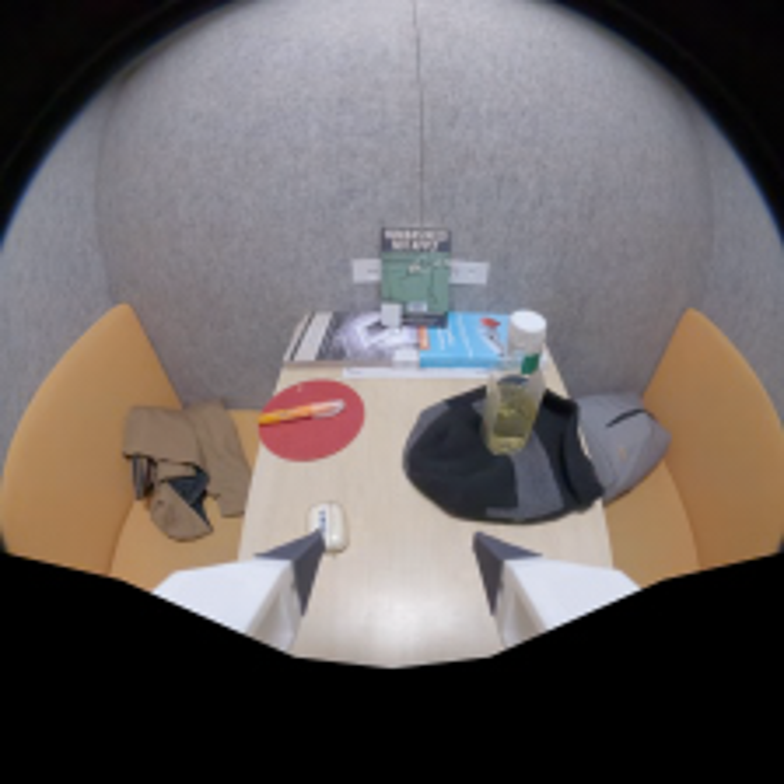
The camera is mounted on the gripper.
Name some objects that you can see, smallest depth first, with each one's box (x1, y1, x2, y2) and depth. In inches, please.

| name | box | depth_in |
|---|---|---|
| clear plastic bottle | [483, 312, 546, 455] | 12.3 |
| white computer mouse | [308, 500, 350, 553] | 12.6 |
| red round mat | [259, 382, 364, 462] | 17.5 |
| orange pen | [259, 399, 346, 424] | 18.5 |
| gray cap | [578, 392, 672, 500] | 21.9 |
| green book | [382, 228, 452, 326] | 22.2 |
| blue magazine | [420, 312, 508, 368] | 23.3 |
| brown cloth | [122, 402, 252, 539] | 24.6 |

